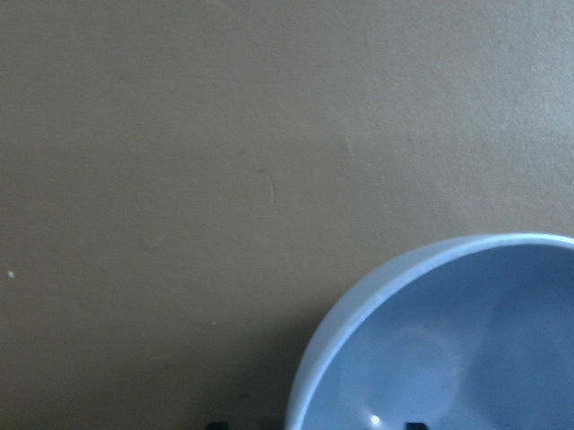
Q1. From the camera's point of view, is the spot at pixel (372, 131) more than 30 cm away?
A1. No.

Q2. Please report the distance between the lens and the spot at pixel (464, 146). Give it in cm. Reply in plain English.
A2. Around 17.6 cm.

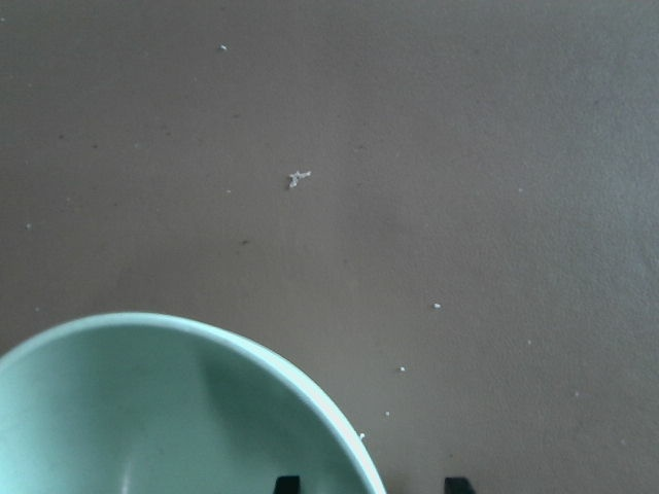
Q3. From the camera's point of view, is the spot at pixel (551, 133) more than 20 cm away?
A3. No.

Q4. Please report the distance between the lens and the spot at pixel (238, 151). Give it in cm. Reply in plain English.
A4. Around 18.0 cm.

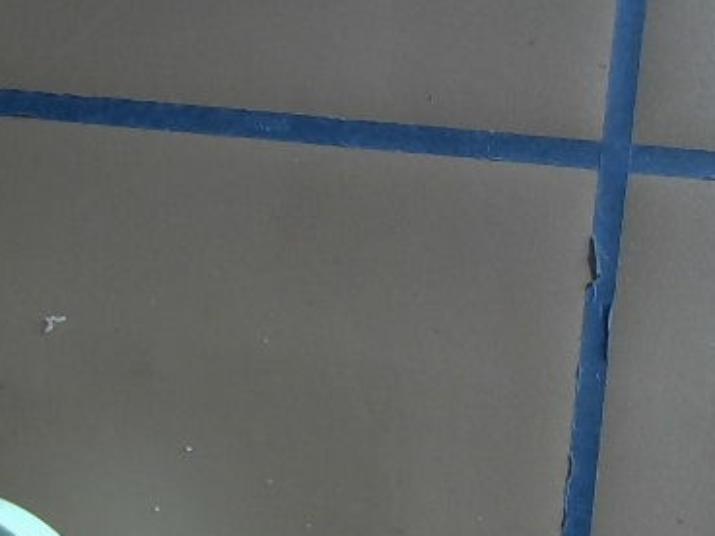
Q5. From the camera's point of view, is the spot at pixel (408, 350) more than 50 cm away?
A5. No.

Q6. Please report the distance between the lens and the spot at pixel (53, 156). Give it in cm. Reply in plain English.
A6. Around 33.4 cm.

